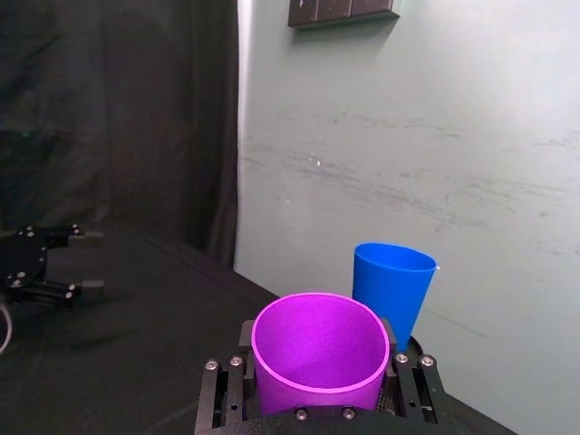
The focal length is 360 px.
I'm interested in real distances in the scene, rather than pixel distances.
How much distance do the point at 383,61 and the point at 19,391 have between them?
2.426ft

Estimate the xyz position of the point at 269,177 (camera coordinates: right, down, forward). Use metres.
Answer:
(-0.054, -0.113, 0.979)

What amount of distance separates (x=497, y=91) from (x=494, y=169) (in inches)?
4.90

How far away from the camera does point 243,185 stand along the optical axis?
1065 mm

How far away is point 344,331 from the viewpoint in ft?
0.524

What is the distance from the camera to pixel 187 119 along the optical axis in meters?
0.895

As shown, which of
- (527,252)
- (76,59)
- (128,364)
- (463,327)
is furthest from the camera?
(76,59)

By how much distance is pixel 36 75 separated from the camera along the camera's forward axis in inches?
26.78

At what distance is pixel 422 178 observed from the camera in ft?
2.189

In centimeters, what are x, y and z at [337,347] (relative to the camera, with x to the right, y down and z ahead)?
(2.2, 5.9, 16.2)

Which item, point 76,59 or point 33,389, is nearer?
point 33,389

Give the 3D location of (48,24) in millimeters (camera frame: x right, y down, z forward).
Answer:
(-458, -370, 673)

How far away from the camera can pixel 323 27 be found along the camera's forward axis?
2.591 ft

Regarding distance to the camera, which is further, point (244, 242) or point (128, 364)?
point (244, 242)

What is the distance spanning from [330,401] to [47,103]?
32.15 inches

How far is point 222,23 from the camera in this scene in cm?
88.6

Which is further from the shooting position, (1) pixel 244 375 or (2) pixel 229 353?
(2) pixel 229 353

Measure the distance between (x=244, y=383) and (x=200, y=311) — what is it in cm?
39.5

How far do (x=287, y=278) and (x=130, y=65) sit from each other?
637mm

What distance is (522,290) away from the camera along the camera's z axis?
22.47 inches

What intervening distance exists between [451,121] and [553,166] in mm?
170

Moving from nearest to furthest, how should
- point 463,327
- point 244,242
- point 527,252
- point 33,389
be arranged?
point 33,389 → point 527,252 → point 463,327 → point 244,242

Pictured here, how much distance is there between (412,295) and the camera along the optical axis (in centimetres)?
25.9
